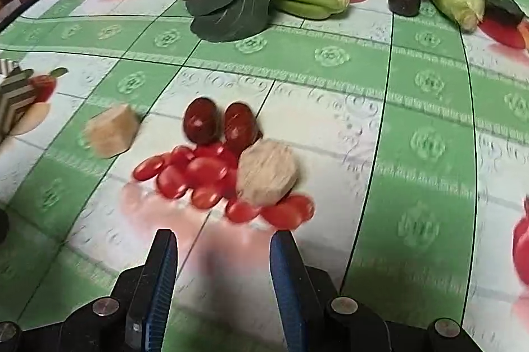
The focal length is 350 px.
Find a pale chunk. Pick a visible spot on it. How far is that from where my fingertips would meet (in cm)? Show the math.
Where the fingertips would meet: pixel (220, 249), depth ≈ 12.9 cm
Pale chunk: pixel (269, 169), depth ≈ 14.8 cm
Ahead = object depth - fingertip depth = 14.8 - 12.9 = 1.9 cm
Right of the fingertips ≈ 2.1 cm
Down from the fingertips ≈ -3.0 cm
Total distance = √(ahead² + right² + down²) = √(1.9² + 2.1² + (-3.0)²) = 4.1 cm
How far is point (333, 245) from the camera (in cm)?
14.0
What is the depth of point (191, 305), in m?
0.137
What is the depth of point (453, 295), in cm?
11.3
